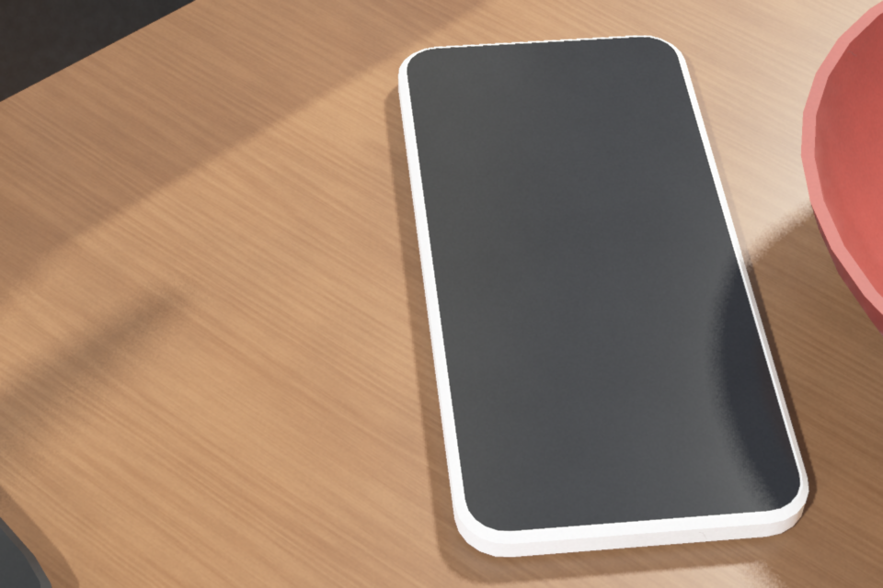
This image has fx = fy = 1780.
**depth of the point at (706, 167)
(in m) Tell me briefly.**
About 0.445 m.

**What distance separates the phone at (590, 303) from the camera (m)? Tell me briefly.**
Close to 0.415 m.

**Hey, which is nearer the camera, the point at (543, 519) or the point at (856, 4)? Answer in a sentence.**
The point at (543, 519) is nearer.

